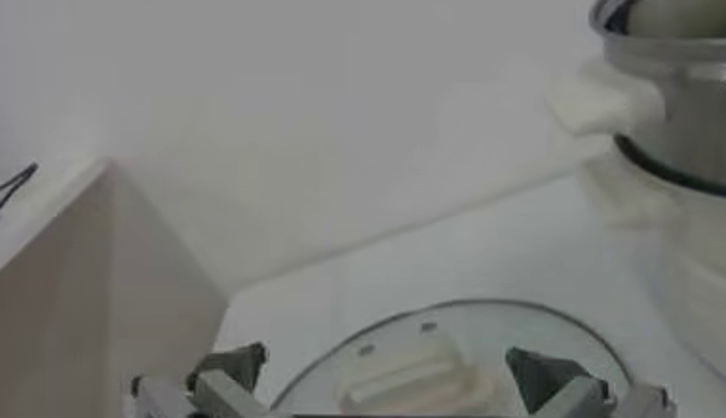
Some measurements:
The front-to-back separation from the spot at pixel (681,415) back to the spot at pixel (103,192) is 13.2 inches.
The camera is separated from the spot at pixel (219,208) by 27.9 inches.
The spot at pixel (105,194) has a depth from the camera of 27.8 inches.
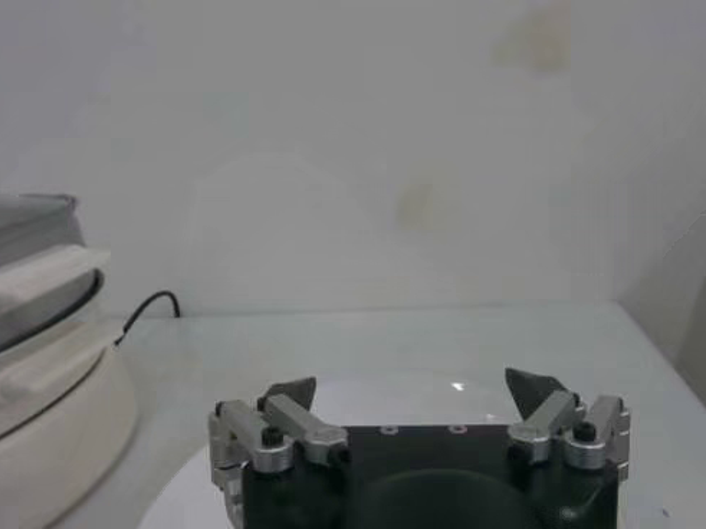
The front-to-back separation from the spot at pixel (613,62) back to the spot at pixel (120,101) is 4.6 inches.
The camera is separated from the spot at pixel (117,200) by 26.4 inches.
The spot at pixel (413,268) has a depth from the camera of 24.8 inches.
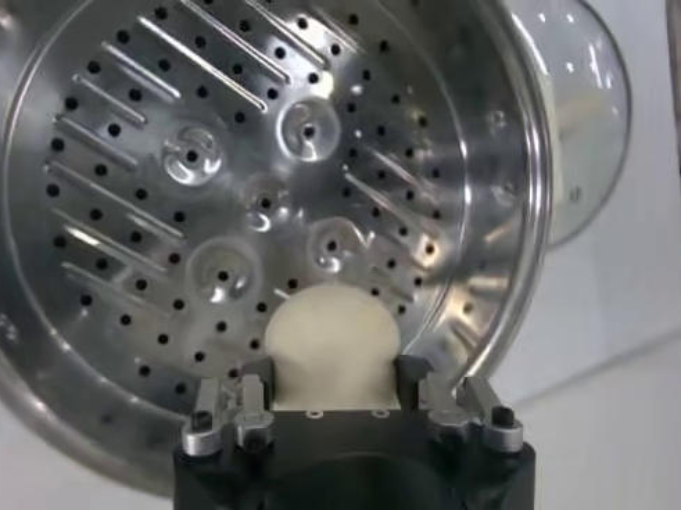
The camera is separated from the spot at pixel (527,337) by 21.4 inches.
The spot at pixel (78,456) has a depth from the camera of 7.6 inches.
